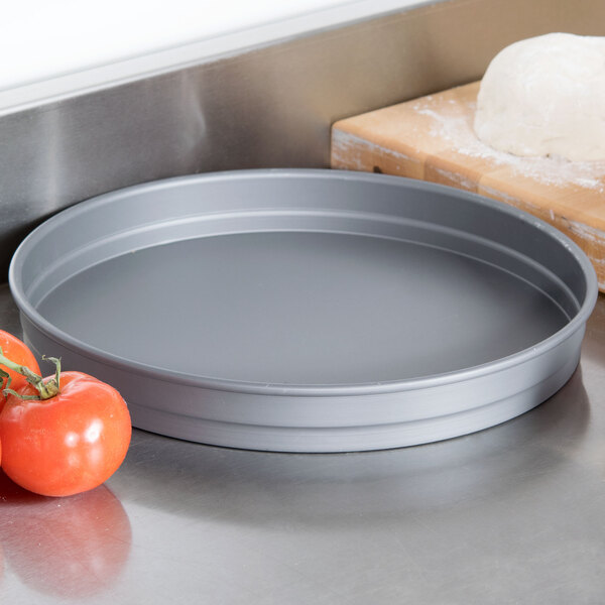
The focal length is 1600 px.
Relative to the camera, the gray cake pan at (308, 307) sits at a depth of one thousand forty-seven millimetres.
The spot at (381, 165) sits one thousand two hundred eighteen millimetres from the camera.
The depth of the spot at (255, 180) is one thousand one hundred fifty-six millimetres.
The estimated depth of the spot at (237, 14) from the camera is one thousand two hundred twenty-two millimetres.
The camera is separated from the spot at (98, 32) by one thousand one hundred forty-nine millimetres.
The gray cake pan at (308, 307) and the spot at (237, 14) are two hundred eighty-eight millimetres apart.
